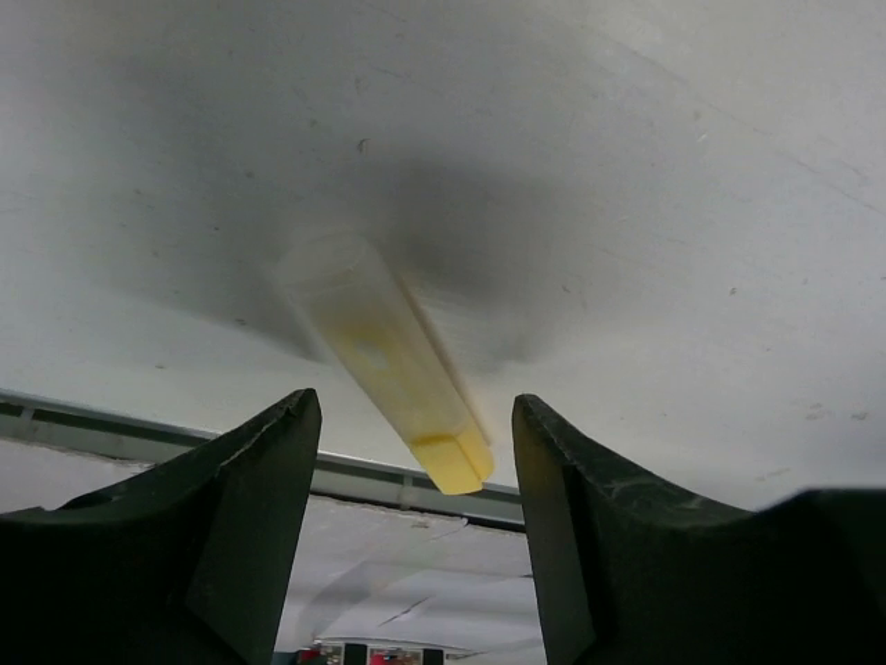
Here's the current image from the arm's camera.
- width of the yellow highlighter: 2 cm
